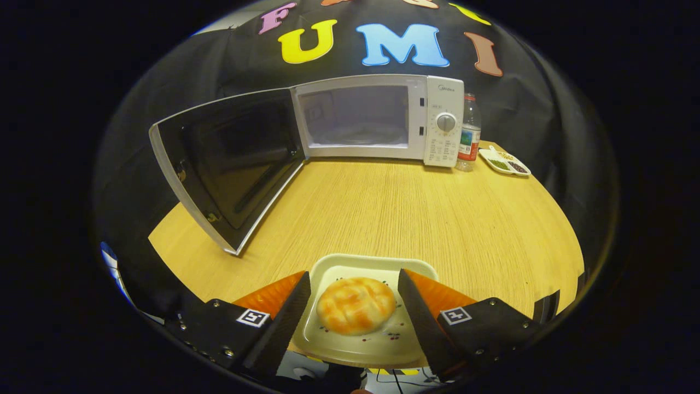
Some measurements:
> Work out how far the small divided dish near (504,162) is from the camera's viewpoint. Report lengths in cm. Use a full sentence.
By my estimate, the small divided dish near (504,162) is 37.9 cm from the camera.
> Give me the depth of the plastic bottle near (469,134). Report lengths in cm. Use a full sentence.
Measured from the camera, the plastic bottle near (469,134) is 31.5 cm away.
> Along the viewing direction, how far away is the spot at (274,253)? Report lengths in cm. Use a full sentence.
The camera sees the spot at (274,253) at a depth of 24.9 cm.
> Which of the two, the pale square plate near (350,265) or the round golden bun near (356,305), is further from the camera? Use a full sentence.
Depth comparison of the pale square plate near (350,265) and the round golden bun near (356,305): the farther is the pale square plate.
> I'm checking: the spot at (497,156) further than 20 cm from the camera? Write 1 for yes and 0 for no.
1
